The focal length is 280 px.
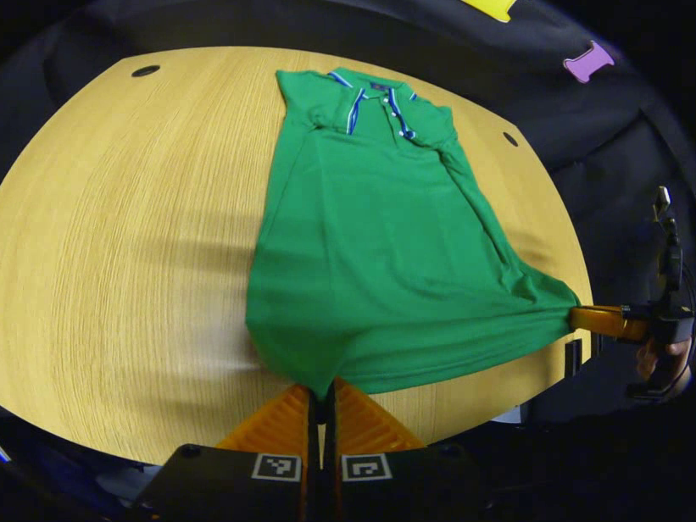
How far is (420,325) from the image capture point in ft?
0.724

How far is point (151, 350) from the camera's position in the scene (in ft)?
0.487

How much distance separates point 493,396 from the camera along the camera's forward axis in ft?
0.761

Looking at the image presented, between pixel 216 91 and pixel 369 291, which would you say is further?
pixel 216 91

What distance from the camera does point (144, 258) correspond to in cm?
17.0

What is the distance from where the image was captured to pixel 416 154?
32.4 centimetres

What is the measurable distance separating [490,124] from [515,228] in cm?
37.7

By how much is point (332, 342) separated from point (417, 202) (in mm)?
191

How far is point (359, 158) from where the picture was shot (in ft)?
0.936

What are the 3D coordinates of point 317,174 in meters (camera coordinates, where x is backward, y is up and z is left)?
(-0.255, 0.097, 0.029)

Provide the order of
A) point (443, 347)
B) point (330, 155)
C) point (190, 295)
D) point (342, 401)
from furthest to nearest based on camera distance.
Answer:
point (330, 155) > point (443, 347) > point (190, 295) > point (342, 401)

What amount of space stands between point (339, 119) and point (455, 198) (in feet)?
0.597

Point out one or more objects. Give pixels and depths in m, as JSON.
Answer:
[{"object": "light wooden table", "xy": [108, 244], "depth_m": 0.160}]

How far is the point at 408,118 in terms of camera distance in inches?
14.13

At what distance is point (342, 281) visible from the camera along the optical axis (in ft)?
0.714

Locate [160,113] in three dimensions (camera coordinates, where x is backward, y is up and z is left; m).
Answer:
(-0.234, 0.222, 0.232)

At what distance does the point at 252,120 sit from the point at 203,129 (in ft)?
0.196
